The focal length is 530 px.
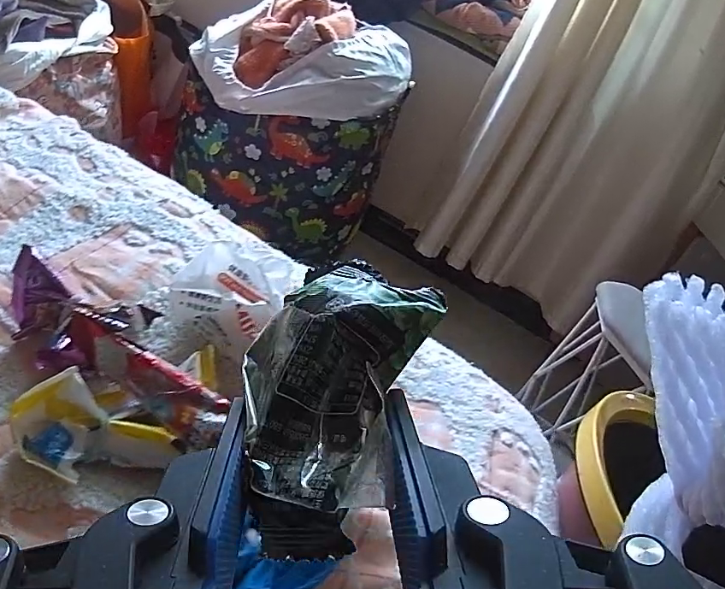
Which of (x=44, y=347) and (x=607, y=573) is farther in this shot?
(x=44, y=347)

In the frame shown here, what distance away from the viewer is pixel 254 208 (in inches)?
47.07

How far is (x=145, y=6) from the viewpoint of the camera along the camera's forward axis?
1.333 m

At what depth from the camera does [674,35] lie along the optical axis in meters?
1.061

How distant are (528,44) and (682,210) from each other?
24.10 inches

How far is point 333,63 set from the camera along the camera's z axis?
1.009 metres

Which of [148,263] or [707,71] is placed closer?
[148,263]

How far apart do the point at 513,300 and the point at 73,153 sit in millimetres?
1379

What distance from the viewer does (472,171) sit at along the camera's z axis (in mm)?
1292

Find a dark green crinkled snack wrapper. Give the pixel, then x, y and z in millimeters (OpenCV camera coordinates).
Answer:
[333, 396], at (-6, 22, 111)

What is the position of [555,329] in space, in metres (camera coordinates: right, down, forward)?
(0.561, 0.101, 1.457)

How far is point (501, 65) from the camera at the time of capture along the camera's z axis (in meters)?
1.199

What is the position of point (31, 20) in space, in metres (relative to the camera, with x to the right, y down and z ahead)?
(-0.756, -0.645, 0.925)

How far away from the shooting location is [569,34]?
3.599 feet

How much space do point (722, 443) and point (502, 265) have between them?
137.7 centimetres

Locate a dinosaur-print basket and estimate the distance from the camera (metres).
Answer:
(303, 156), 1.098 metres

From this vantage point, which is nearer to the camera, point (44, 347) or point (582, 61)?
point (44, 347)

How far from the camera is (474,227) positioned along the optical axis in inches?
54.30

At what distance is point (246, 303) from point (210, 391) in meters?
0.057
